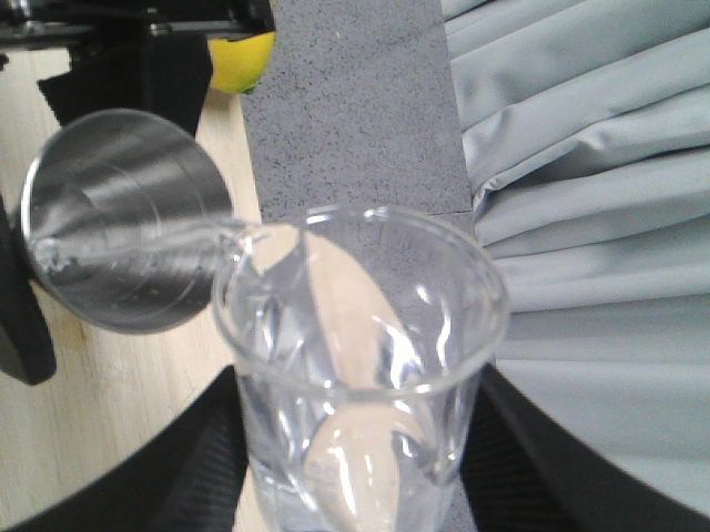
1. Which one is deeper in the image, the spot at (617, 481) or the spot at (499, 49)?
The spot at (499, 49).
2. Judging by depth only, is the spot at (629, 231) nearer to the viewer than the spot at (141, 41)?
No.
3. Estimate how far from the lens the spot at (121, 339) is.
25.4 cm.
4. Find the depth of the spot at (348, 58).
44.9 cm.
